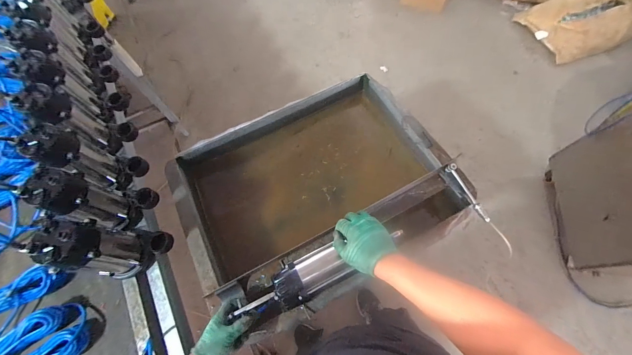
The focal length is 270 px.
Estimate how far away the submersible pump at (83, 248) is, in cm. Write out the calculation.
Endpoints: (13, 243), (156, 261)
True size ≈ 32.9 cm
Size in the image = √((156 − 13)² + (261 − 243)²) = 144 px
Depth = focal length × true size / size in the image = 270 × 32.9 / 144 = 61.7 cm
